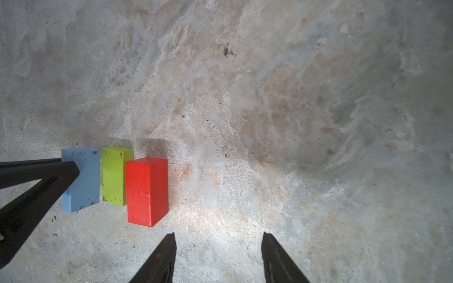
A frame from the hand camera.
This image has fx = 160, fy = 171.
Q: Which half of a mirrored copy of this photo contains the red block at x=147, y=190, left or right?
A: right
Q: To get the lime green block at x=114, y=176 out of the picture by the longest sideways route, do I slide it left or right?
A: right
